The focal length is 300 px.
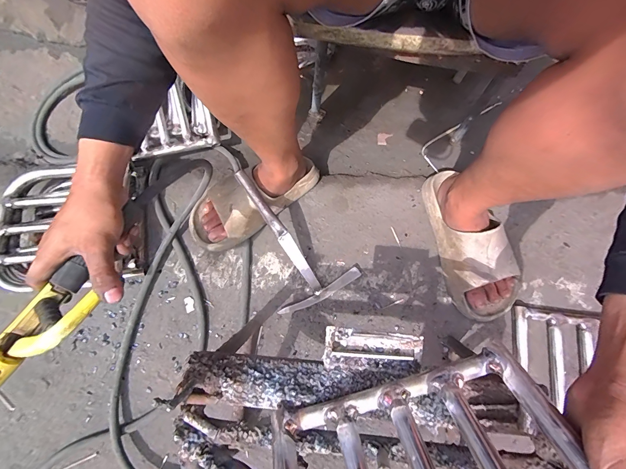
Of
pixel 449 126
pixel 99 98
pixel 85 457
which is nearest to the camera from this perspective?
pixel 99 98

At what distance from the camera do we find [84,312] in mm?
312

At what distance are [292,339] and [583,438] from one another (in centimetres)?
43.9

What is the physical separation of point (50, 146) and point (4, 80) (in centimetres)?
27.9

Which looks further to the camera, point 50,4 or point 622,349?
point 50,4

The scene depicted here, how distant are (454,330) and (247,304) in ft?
1.305

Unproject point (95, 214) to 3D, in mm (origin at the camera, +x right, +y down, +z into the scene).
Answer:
(-231, -21, 320)

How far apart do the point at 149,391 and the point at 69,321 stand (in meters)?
0.341

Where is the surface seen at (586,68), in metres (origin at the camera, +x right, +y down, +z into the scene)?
(0.182, -0.110, 0.200)

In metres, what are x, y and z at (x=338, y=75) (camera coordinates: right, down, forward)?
(0.067, -0.421, 0.795)

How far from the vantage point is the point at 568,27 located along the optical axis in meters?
0.217

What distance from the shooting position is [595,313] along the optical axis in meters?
0.546

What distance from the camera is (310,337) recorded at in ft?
1.899

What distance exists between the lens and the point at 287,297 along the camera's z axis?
1.969 ft

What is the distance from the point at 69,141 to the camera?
78.4 centimetres

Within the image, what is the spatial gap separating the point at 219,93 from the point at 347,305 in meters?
0.432

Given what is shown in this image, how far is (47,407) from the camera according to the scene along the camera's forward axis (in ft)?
1.867

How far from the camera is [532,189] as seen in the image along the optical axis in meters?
0.339

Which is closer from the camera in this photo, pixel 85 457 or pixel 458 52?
pixel 458 52

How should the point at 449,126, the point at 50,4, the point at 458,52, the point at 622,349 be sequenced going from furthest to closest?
the point at 50,4
the point at 449,126
the point at 458,52
the point at 622,349

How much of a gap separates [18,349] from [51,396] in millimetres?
395

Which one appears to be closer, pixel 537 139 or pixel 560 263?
pixel 537 139

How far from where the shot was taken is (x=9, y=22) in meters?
0.845
